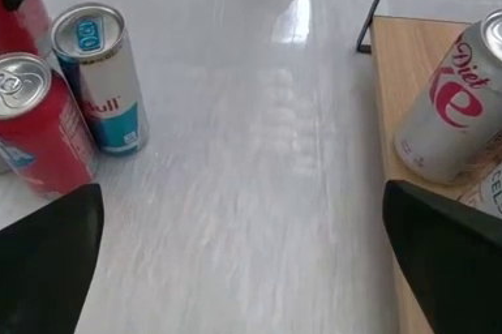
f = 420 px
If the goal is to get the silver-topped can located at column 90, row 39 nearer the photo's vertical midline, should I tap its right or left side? left
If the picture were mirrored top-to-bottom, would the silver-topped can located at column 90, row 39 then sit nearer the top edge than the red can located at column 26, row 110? no
